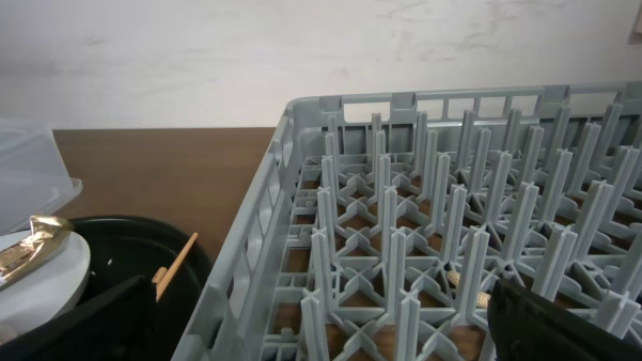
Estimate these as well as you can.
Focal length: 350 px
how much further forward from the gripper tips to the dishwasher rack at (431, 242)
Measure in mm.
Approximately 205 mm.
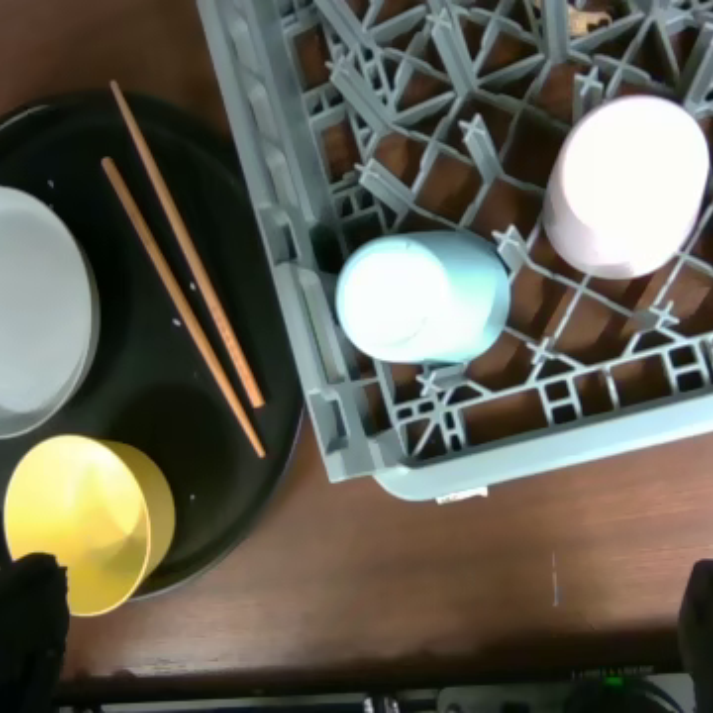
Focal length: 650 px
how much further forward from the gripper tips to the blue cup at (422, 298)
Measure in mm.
Approximately 201 mm.
